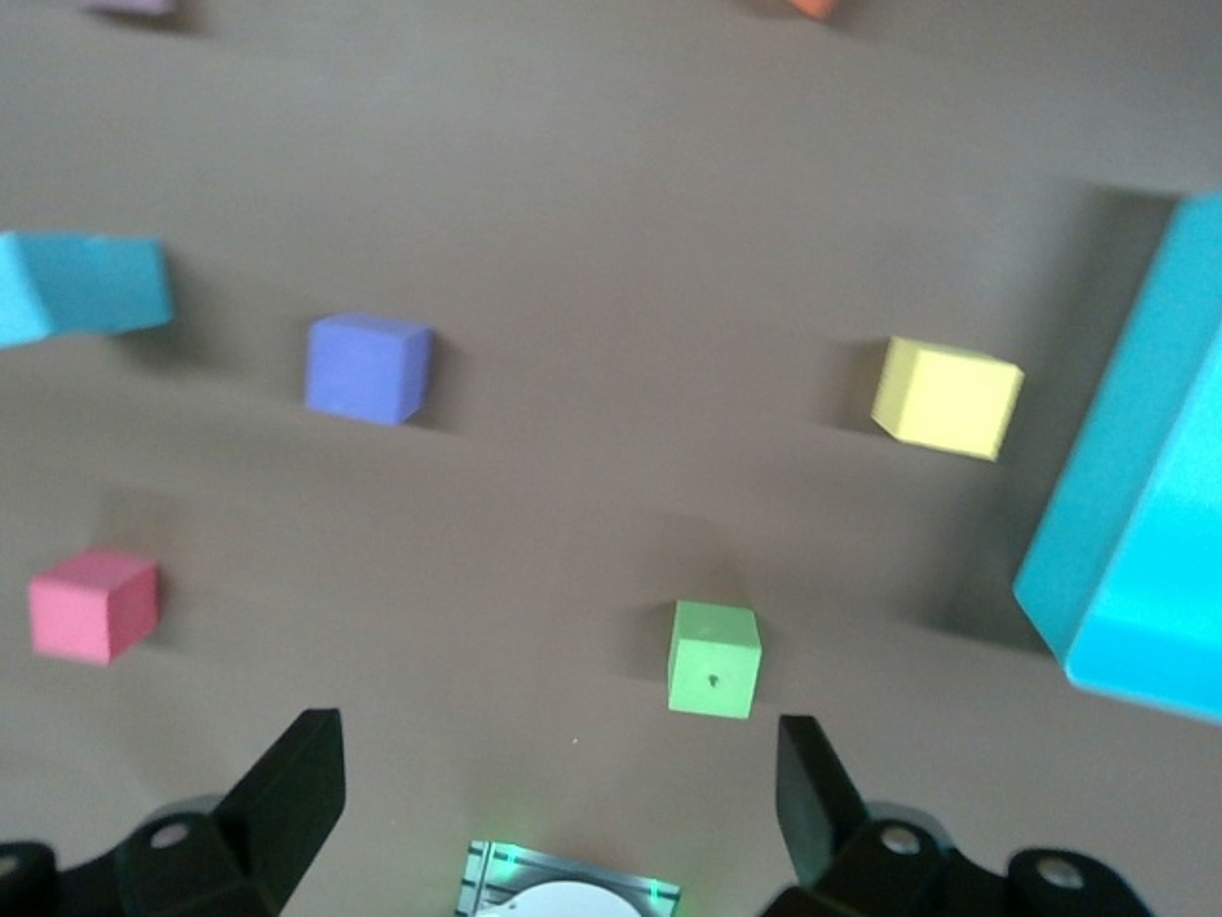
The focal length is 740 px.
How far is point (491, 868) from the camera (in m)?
0.672
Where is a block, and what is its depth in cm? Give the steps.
Pixel: (715, 640)
Endpoints: (708, 713), (721, 607)
Size in pixels = sqrt((721 - 708)^2 + (713 - 607)^2) = 107 px
Physical size: about 8.0 cm
Distance from the camera = focal length * physical size / size in pixels = 740 * 8.0 / 107 = 55.3 cm
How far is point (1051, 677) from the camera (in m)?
0.583
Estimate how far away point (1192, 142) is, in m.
0.469
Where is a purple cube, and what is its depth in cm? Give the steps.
Pixel: (367, 367)
Endpoints: (309, 362), (426, 374)
Size in pixels = sqrt((426 - 309)^2 + (374 - 362)^2) = 118 px
Physical size: about 7.8 cm
Distance from the camera = focal length * physical size / size in pixels = 740 * 7.8 / 118 = 48.9 cm
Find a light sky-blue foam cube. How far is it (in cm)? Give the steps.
Pixel: (65, 285)
Endpoints: (85, 235), (85, 331)
Size in pixels = 331 - 235 = 96 px
Physical size: about 6.2 cm
Distance from the camera = focal length * physical size / size in pixels = 740 * 6.2 / 96 = 47.8 cm
